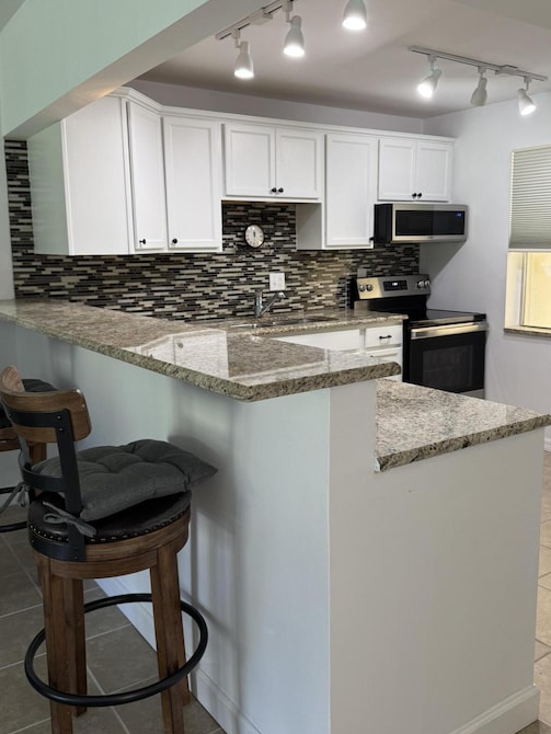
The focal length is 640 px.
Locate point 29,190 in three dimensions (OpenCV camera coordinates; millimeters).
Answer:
(-1366, -982, 3534)

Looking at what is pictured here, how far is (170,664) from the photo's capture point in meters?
1.70

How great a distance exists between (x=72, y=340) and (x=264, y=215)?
2.78 metres

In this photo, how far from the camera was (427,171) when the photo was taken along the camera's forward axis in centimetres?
482

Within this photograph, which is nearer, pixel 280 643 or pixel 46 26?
pixel 280 643

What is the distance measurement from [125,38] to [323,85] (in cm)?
231

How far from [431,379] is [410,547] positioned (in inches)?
125

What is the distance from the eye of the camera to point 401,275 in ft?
17.2

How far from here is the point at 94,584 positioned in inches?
112

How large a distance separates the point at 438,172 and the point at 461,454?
3742 millimetres

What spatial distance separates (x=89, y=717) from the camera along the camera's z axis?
203 centimetres

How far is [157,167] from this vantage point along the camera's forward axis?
11.6 ft

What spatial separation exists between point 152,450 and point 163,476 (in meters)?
0.22

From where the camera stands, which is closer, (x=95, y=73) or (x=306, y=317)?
(x=95, y=73)

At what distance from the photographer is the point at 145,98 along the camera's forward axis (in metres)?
3.39

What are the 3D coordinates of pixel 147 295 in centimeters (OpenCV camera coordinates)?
(-81, -45, 405)

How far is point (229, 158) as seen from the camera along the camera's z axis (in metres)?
3.90

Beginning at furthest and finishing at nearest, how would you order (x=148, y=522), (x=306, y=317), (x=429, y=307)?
(x=429, y=307) → (x=306, y=317) → (x=148, y=522)

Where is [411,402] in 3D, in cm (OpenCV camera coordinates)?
(41, 11, 197)

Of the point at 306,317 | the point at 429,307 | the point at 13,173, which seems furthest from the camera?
the point at 429,307

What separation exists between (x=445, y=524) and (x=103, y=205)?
7.81ft

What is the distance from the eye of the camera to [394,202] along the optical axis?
4.67 metres
